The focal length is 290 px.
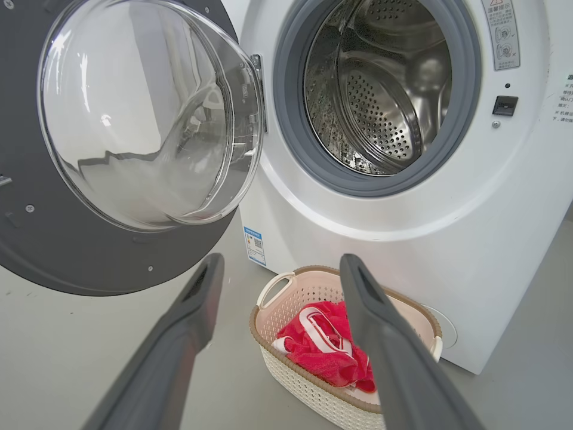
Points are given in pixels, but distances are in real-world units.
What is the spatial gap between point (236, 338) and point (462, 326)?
0.46 meters

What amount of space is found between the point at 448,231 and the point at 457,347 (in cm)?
23.7

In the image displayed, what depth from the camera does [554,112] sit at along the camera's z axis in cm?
32.9

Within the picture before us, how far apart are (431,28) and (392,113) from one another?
0.20 m

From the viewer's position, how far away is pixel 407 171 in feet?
1.56

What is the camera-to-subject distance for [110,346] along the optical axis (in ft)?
2.12

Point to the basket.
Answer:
[273, 298]

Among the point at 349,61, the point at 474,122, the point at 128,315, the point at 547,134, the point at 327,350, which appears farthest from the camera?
the point at 349,61

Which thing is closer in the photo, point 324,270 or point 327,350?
point 327,350

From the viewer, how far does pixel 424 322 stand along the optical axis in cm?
51.0

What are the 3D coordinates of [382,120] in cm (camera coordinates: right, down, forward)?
(26.3, -25.9, 84.8)

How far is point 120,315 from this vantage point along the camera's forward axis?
732mm

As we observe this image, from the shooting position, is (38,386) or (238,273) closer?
(38,386)

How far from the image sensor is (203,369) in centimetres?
58.5

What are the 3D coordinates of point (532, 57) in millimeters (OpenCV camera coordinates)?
(270, -174, 337)

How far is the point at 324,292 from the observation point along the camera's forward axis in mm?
642

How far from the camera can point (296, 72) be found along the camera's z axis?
22.81 inches

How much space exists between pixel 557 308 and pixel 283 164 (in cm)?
72.8
